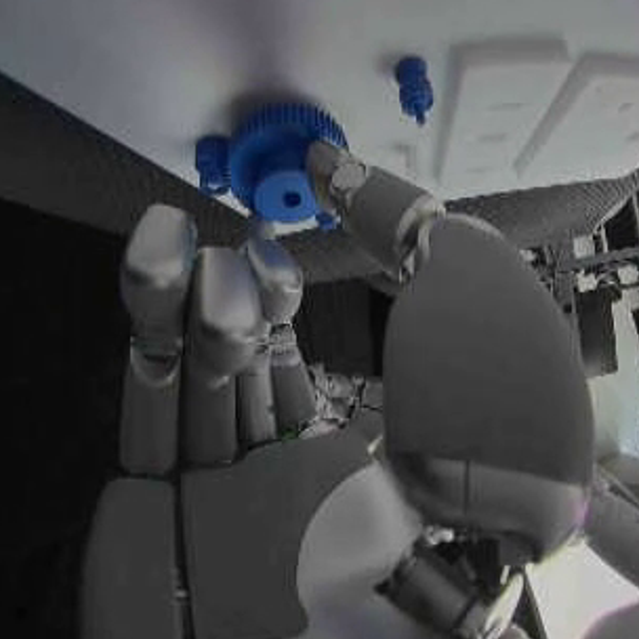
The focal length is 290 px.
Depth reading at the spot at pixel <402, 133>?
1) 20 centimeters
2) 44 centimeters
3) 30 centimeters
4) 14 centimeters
4)
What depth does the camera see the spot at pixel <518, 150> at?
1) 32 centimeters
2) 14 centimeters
2)
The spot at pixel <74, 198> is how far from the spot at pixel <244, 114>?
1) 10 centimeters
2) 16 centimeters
2)
